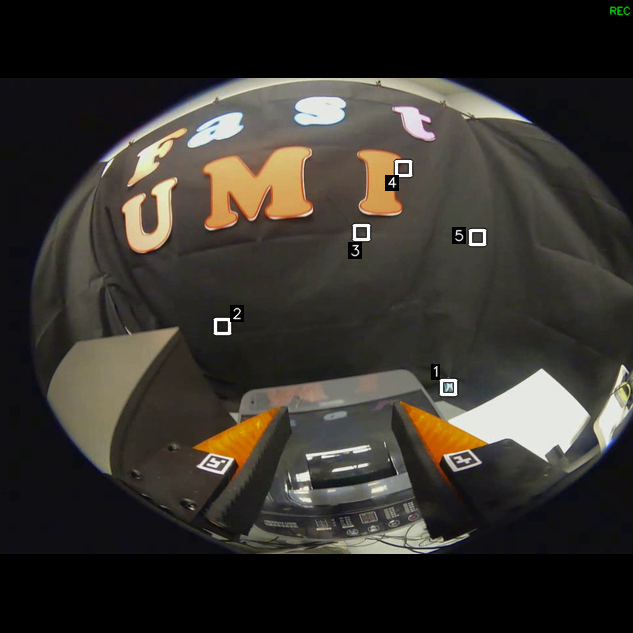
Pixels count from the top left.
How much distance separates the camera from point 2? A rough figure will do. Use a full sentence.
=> From the viewpoint of this photo, point 2 is 34 inches away.
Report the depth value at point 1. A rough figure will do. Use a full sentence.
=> Point 1 appears at a camera distance of 41 inches.
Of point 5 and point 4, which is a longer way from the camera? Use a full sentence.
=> In this photo, of point 5 and point 4, the more distant one is point 5.
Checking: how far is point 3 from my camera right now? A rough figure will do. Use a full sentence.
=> Relative to the camera, point 3 sits at a depth of 28 inches.
